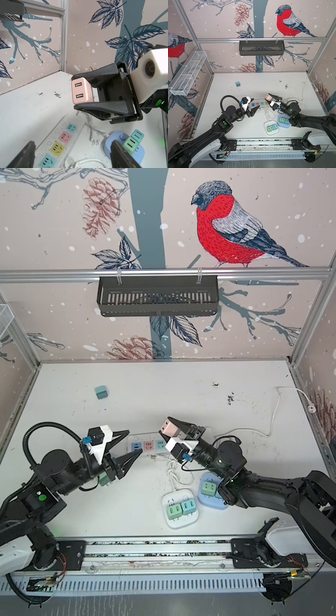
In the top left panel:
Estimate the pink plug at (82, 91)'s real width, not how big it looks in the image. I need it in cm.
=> Maybe 3.4 centimetres.
